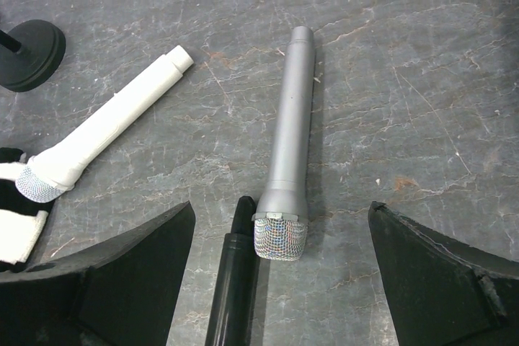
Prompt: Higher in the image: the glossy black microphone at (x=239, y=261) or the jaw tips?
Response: the jaw tips

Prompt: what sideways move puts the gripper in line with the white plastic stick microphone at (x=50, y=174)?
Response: left by 24 centimetres

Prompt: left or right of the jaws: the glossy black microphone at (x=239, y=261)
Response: left

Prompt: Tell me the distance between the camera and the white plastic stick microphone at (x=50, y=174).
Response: 33 centimetres

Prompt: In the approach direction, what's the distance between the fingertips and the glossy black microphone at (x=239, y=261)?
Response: 3 centimetres

